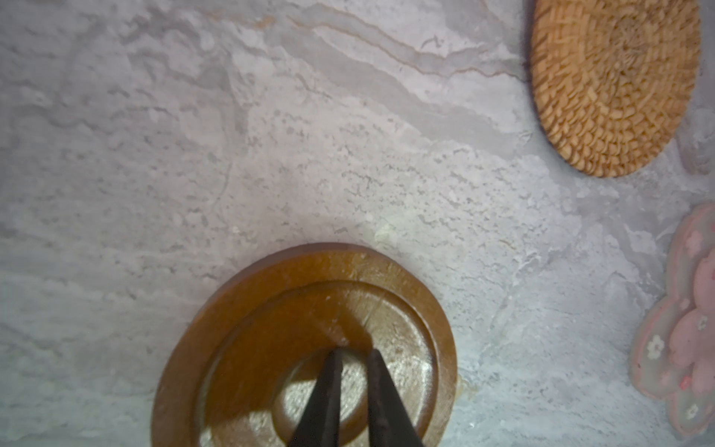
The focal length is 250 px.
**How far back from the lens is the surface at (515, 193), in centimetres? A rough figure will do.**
Approximately 12 cm.

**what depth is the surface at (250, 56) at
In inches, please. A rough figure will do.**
Roughly 3 in.

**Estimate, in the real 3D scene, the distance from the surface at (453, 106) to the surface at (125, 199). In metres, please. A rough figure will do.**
I'd say 0.12 m.

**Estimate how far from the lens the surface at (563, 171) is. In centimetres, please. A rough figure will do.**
Looks like 12 cm.

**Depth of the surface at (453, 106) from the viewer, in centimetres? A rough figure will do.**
Estimated at 10 cm.

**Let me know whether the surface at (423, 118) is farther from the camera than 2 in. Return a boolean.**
True

